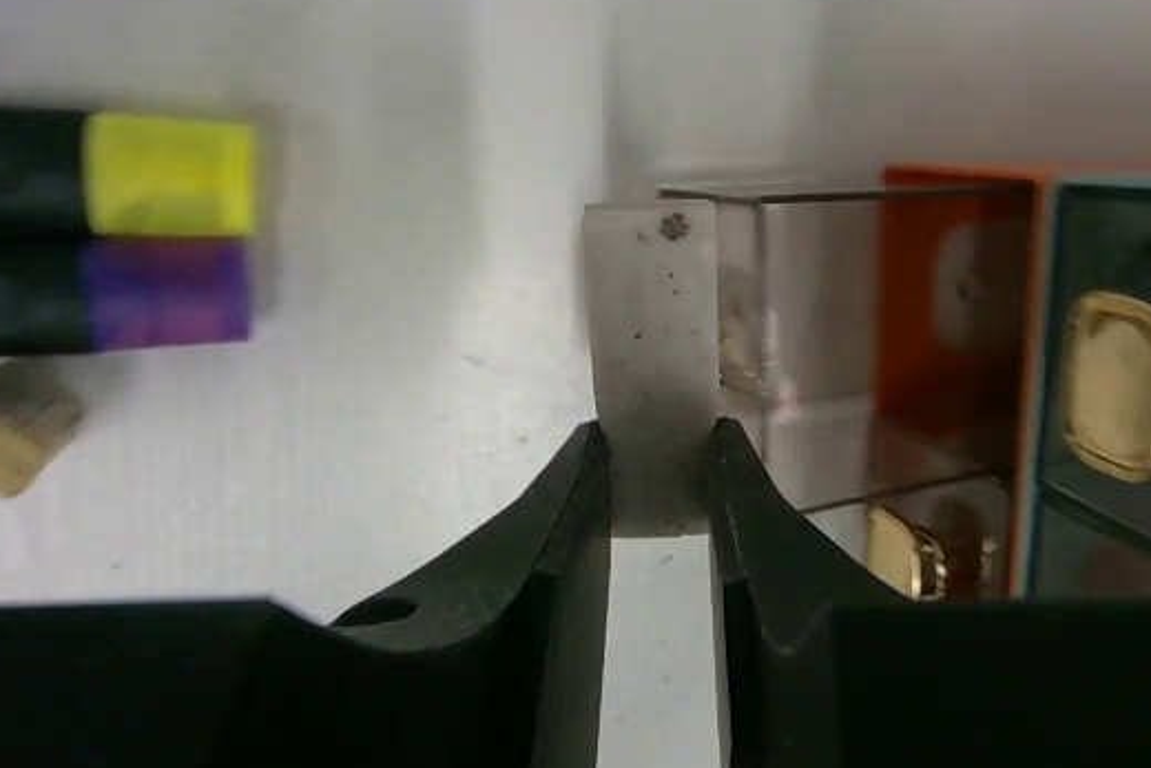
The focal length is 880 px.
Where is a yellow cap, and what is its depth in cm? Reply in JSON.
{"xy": [162, 175], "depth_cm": 19.4}
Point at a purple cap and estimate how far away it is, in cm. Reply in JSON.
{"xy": [156, 293], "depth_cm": 19.8}
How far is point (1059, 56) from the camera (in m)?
0.30
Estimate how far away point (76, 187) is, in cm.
18.8
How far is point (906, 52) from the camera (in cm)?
27.7
